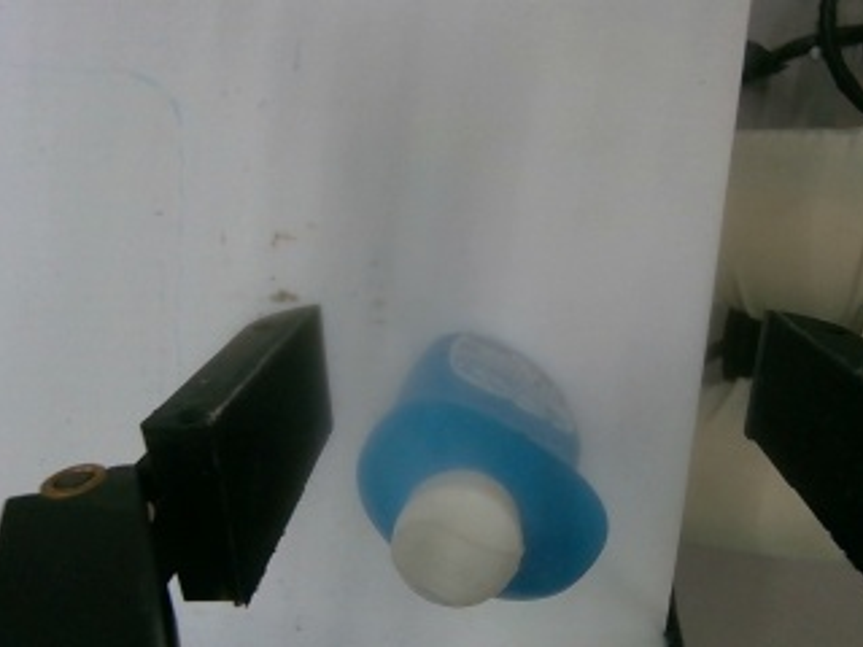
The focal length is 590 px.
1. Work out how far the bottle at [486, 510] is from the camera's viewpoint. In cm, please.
about 14.5 centimeters
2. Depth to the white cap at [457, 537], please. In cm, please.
about 14.0 centimeters
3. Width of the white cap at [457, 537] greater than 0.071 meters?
no
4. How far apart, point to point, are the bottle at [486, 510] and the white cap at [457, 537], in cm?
about 1.0 centimeters
